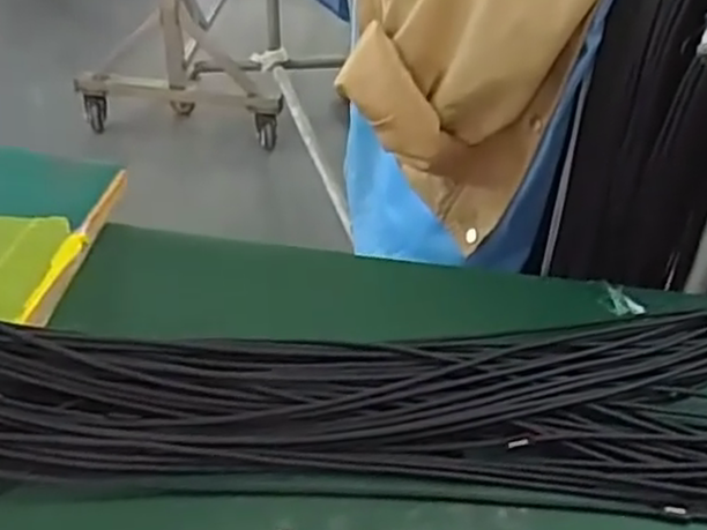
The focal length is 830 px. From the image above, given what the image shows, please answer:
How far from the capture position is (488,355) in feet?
1.788

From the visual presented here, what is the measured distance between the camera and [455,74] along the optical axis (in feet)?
2.296

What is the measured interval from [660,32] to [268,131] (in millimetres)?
1580

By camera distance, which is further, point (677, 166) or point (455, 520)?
point (677, 166)

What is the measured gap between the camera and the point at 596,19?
64.4 centimetres

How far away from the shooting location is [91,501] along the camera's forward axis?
48.4 cm

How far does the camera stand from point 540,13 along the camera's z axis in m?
0.649

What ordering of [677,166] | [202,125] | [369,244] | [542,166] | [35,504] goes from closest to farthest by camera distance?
[35,504] → [677,166] → [542,166] → [369,244] → [202,125]

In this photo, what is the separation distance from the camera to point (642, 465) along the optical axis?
499 mm

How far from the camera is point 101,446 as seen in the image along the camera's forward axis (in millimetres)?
504

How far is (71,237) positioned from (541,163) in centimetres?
39.8

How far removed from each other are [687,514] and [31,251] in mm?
475

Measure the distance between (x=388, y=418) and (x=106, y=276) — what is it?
0.293 m

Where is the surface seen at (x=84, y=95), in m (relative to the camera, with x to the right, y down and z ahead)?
(-0.628, -0.398, 2.035)

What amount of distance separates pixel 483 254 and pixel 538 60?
212 mm

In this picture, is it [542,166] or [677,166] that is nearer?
[677,166]

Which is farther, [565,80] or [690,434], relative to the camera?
[565,80]

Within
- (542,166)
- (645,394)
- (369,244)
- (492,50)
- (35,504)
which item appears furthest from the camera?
(369,244)

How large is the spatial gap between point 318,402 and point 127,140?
1687 millimetres

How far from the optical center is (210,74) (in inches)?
82.63

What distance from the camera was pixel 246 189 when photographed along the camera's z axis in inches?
80.26

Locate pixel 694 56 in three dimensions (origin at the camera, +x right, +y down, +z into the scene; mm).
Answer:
(234, -143, 560)

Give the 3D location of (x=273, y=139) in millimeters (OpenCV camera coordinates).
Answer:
(-196, -312, 2106)
